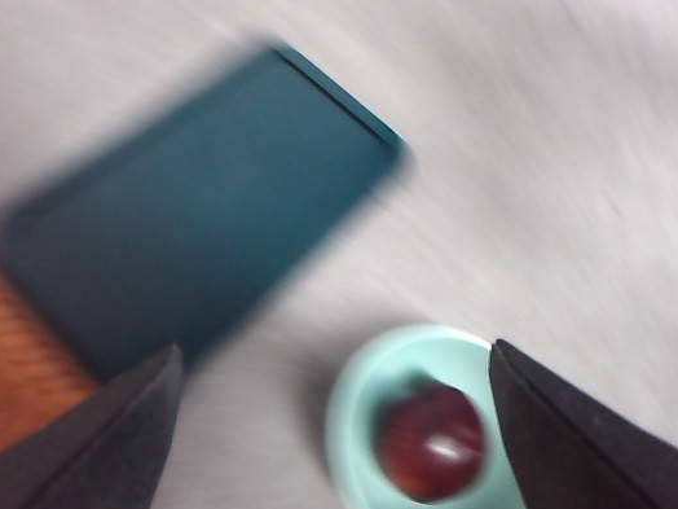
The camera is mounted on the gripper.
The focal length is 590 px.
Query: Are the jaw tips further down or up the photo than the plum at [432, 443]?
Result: Up
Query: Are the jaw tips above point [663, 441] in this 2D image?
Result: Yes
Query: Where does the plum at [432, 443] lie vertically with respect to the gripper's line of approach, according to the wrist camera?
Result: Down by 14.6 cm
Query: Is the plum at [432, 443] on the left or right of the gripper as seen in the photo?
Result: Right
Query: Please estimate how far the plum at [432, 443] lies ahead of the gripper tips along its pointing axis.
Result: 14.1 cm
